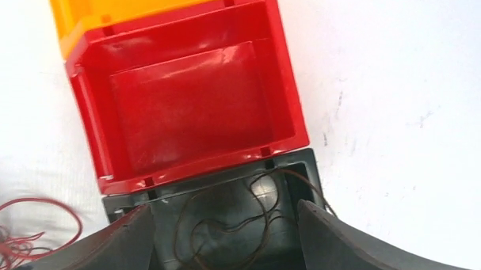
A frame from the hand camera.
Assuming the yellow open-top plastic bin seen at (87, 4) stays put, should the red open-top plastic bin seen at (185, 92) be carried down or up in the picture to reach it? Answer: up
Which lateral side of the red open-top plastic bin seen at (185, 92), as seen in the photo, are the fingertips on? Answer: right
Which sideways direction should the gripper take to line up with the yellow open-top plastic bin seen at (87, 4)? Answer: left
Would the fingertips end up beyond the yellow open-top plastic bin seen at (87, 4) if the gripper moved forward exactly 500 mm? Answer yes or no. Answer: yes
do the fingertips overshoot the red open-top plastic bin seen at (185, 92) when the gripper goes 220 mm forward? Answer yes or no. Answer: yes
